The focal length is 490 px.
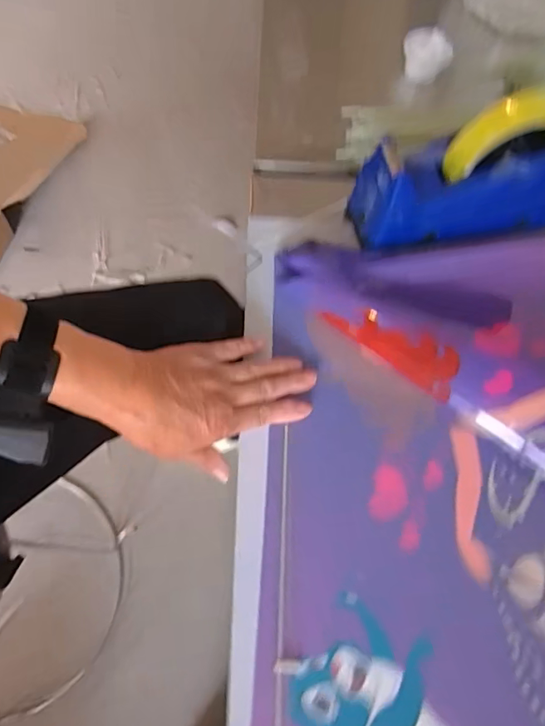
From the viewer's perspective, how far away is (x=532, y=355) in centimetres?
40.8

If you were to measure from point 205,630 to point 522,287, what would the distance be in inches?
25.35

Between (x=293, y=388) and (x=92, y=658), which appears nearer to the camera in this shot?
(x=293, y=388)

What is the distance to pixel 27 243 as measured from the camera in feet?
3.221

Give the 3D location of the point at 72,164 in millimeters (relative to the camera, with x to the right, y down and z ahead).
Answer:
(-460, -456, 1077)

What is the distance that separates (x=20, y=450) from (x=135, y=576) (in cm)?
54.3

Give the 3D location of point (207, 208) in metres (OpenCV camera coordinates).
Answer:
(-0.143, -0.335, 1.039)

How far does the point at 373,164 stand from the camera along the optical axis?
0.437 meters

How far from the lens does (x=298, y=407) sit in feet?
1.352

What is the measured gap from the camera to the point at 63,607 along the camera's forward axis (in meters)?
0.730

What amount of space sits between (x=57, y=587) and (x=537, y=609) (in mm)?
662

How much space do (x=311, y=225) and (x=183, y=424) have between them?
242mm

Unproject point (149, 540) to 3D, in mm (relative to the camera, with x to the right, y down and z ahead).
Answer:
(-203, 288, 785)

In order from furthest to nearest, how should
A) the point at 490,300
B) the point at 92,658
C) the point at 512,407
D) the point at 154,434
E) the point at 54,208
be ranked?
the point at 54,208
the point at 92,658
the point at 490,300
the point at 512,407
the point at 154,434

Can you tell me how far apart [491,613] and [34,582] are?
659 millimetres

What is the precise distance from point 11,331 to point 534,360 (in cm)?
38.5

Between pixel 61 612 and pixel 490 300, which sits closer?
pixel 490 300

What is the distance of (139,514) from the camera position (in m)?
0.797

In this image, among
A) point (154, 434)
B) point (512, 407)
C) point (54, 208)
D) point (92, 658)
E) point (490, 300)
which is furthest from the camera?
point (54, 208)

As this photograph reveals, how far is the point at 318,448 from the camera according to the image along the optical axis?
448mm

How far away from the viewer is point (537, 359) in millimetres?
406

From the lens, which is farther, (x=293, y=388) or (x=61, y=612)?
(x=61, y=612)

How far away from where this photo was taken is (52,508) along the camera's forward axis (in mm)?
768
